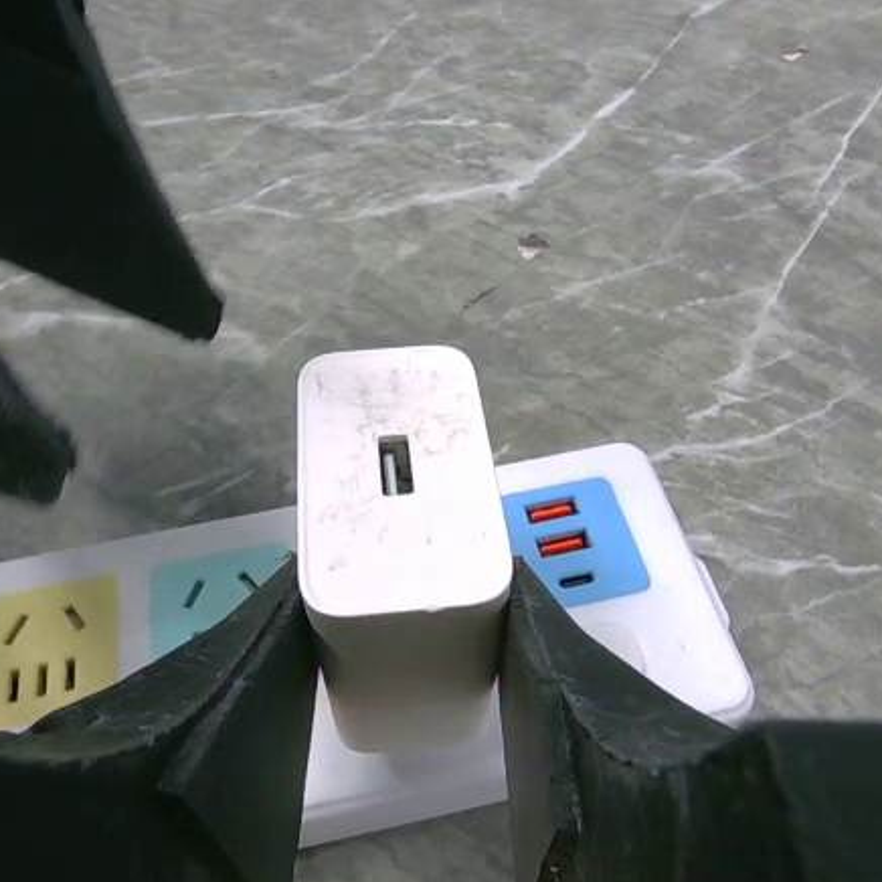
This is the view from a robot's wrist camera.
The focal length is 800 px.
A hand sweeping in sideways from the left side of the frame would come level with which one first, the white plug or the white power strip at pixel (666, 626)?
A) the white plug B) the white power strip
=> A
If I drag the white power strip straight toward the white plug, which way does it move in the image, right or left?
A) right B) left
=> B
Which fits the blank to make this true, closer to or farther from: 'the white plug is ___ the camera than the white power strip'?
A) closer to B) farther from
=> A
